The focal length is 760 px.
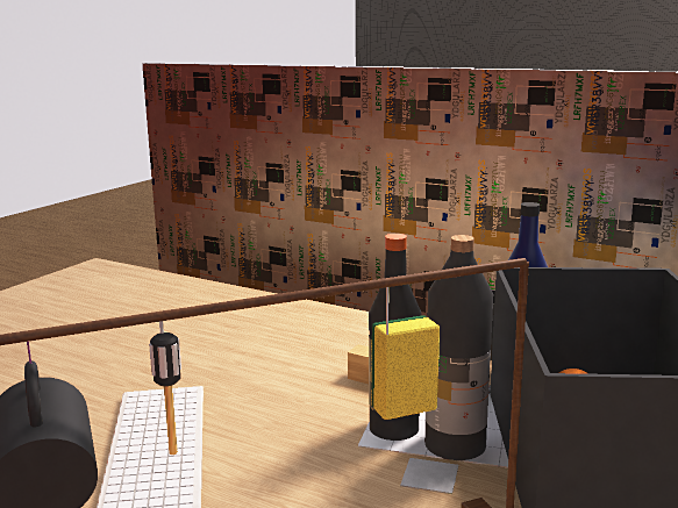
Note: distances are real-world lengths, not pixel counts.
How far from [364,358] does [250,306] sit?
0.624 meters

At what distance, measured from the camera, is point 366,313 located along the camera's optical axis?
1618 millimetres

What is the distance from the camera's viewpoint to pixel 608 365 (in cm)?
122.7

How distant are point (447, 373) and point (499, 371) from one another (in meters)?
0.153

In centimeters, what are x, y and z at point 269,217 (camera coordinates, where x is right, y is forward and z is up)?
(-18.3, 200.1, 9.5)

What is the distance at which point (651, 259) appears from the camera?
1.544 m

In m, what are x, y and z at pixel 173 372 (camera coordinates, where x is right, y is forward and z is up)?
(-0.144, 0.664, -0.103)

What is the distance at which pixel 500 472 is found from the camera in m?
1.049

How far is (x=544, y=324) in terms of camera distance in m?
1.213

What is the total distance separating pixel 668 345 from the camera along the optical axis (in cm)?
116.5

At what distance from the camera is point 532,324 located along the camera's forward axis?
121.4 centimetres

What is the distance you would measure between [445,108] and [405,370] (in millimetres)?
1013

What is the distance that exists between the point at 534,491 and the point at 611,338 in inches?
16.00

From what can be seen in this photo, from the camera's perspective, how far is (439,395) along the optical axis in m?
1.058
